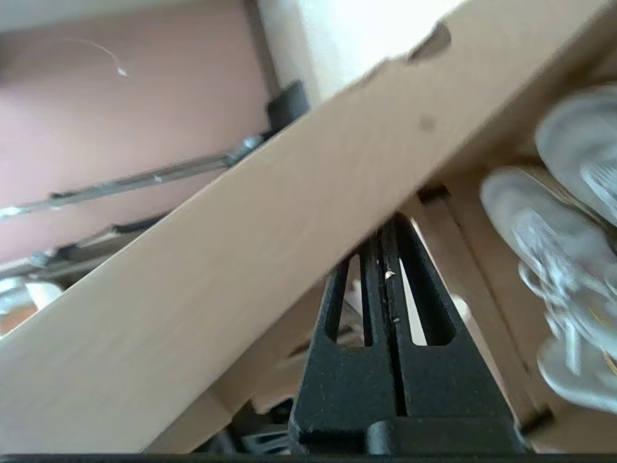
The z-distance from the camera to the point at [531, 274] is 383 mm.
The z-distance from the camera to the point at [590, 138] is 299 mm.
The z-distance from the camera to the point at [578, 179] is 316 mm.
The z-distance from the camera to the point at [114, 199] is 1218 mm.
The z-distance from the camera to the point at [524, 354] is 414 mm.
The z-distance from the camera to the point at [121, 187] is 1225 mm.
